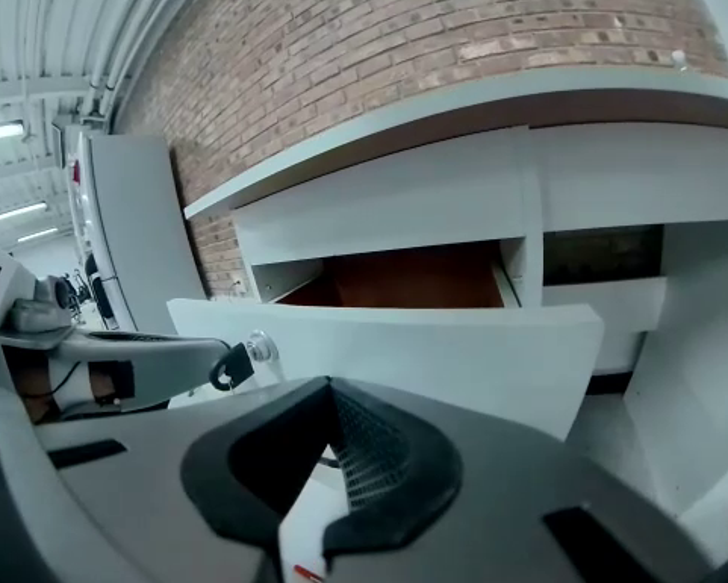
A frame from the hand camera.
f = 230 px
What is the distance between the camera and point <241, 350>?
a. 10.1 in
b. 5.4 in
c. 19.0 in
b

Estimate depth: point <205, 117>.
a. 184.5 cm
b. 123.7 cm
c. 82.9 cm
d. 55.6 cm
c

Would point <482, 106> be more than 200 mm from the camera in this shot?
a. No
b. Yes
a

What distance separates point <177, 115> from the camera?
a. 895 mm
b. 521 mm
a

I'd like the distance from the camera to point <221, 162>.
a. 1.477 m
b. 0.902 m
b

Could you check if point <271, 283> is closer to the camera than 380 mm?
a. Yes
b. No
a

